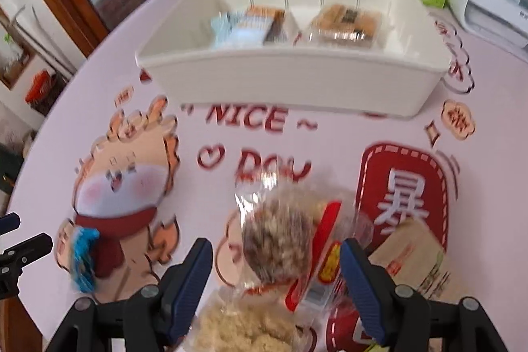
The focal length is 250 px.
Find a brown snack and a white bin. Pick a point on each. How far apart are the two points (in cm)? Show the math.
Brown snack: pixel (276, 235), depth ≈ 14.9 cm
White bin: pixel (392, 77), depth ≈ 18.3 cm
Gap across the image ≈ 15.8 cm
Depth gap = 18.3 - 14.9 = 3.4 cm
Straight-line distance = sqrt(gap across the image^2 + depth gap^2) = sqrt(15.8^2 + 3.4^2) = 16.2 cm
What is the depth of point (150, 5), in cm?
49.2
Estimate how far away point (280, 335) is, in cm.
15.3
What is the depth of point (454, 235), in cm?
18.3
